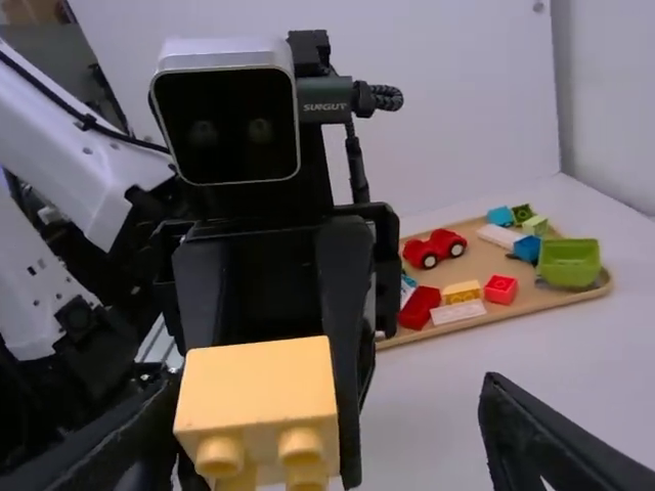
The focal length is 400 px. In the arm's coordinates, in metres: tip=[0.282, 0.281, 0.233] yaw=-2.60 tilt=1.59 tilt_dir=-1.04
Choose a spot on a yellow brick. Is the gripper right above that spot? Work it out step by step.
Yellow brick: at (257, 384)
Where the gripper would land: (331, 397)
Gap right in the image ≈ -0.011 m
Gap up in the image ≈ -0.007 m, ignoring height (the point only appears above the landing spot because of the viewpoint)
Image right, in the arm's axes = (cos(yaw), sin(yaw)) = (cos(-2.60), sin(-2.60)) = (-0.857, -0.516)
Image up, in the arm's axes = (-sin(yaw), cos(yaw)) = (0.516, -0.857)
Move = gap right × image right + gap up × image up = -0.011 × (-0.857, -0.516) + (-0.007) × (0.516, -0.857) = (0.006, 0.012) m
Goal = tip + move = (0.282, 0.281) + (0.006, 0.012) = (0.288, 0.293) m
Distance to move = √(0.006² + 0.012²) = 0.013 m
Lined up (within 0.02 m)? 0.013 < 0.02, so yes
